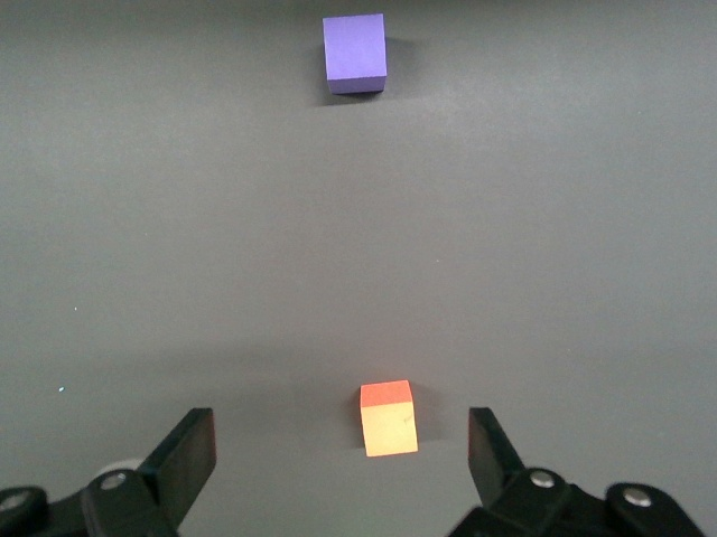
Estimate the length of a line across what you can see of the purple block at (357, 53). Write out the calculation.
Real size ≈ 6.0 cm
Edges: (326, 56), (384, 52)
Size in pixels = √((384 − 326)² + (56 − 52)²) = 58 px
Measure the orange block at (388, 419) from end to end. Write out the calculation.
Real size ≈ 8.1 cm
Edges: (384, 383), (392, 453)
Size in pixels = √((392 − 384)² + (453 − 383)²) = 70 px
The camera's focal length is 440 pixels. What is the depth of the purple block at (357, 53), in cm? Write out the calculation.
Depth = focal length × real size / size in pixels = 440 × 6.0 / 58 = 45.5 cm
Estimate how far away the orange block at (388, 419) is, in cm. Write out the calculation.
Depth = focal length × real size / size in pixels = 440 × 8.1 / 70 = 50.9 cm
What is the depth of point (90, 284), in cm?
53.7
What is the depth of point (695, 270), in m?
0.528
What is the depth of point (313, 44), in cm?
49.1
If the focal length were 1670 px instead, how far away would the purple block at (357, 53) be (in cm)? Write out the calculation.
Depth = focal length × real size / size in pixels = 1670 × 6.0 / 58 = 172.8 cm
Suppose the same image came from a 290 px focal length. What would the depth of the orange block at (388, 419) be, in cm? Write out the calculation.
Depth = focal length × real size / size in pixels = 290 × 8.1 / 70 = 33.6 cm
